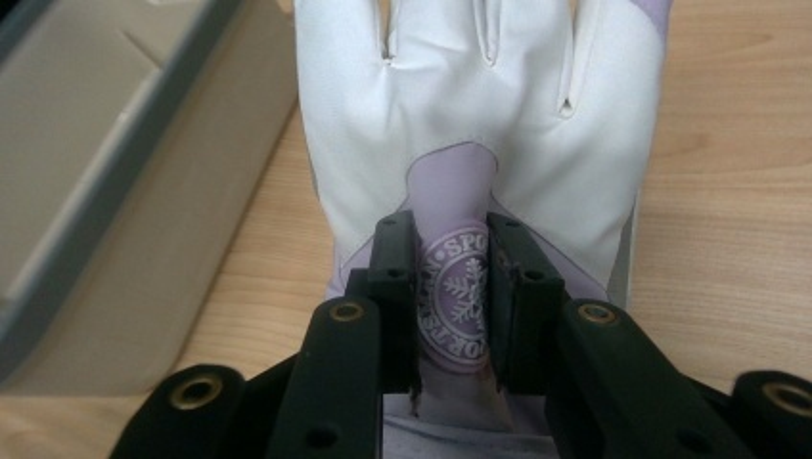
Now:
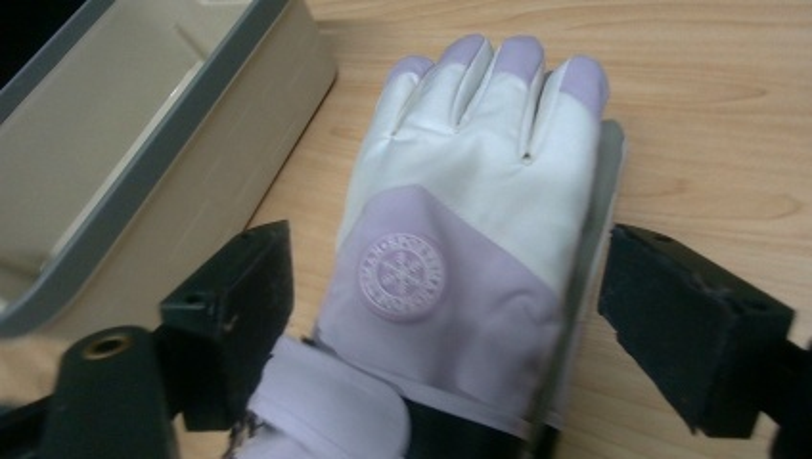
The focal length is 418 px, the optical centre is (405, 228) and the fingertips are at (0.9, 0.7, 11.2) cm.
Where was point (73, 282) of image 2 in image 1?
[41, 324]
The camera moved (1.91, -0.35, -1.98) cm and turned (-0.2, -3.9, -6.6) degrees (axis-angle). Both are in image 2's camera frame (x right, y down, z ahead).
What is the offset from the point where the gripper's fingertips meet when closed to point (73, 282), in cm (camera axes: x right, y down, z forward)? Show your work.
In image 1: (41, 324)
Lens distortion: small
With the camera's turn undone = (41, 324) rotated by (0.2, 3.9, 6.6) degrees = (81, 279)
Disparity in x = 81 − 73 = 8 px, too small to triangulate
Depth ≈ 18.2 cm
Right of the camera ≈ -14.6 cm
Down from the camera ≈ 2.3 cm
Offset = (right, down, depth) − fingertips = (-14.6, 2.3, 18.2) − (0.9, 0.7, 11.2) = (-15.5, 1.6, 7.0) cm
Would the fingertips close on that exact spot? no
